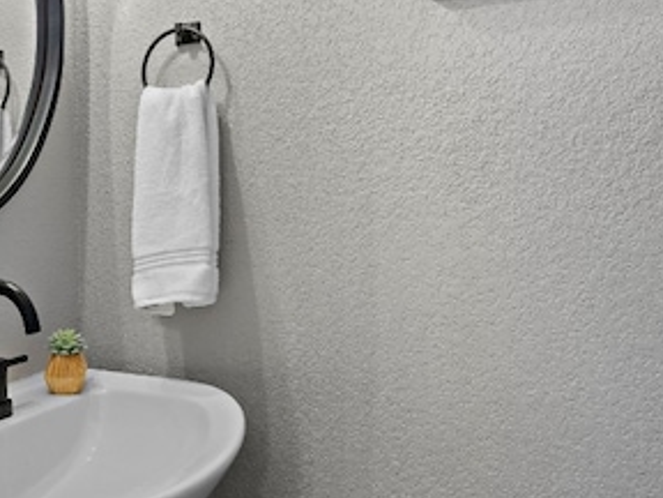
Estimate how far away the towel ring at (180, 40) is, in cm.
150.3
